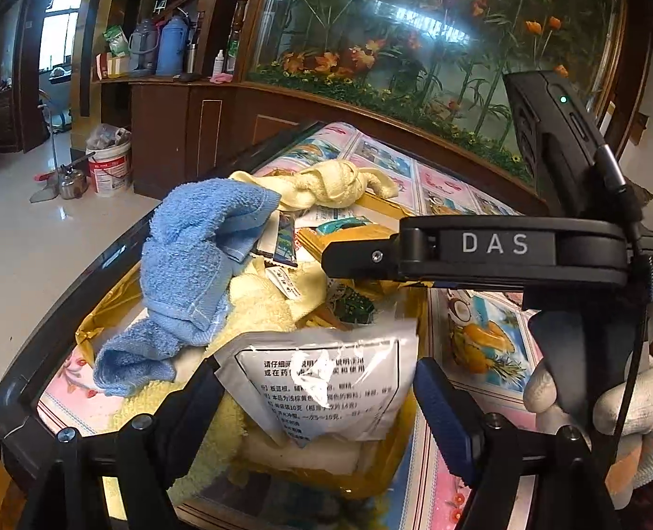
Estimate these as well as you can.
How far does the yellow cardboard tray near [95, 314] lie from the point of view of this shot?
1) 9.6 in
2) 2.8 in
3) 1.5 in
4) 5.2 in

4

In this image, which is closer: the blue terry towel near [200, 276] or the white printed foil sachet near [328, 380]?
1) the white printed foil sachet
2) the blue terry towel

1

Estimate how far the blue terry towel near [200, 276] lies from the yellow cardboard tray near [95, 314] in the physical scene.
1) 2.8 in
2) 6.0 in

1

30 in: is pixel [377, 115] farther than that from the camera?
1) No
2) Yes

2

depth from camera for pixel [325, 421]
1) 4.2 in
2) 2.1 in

1

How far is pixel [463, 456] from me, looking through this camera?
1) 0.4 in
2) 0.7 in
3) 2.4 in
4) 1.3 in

3

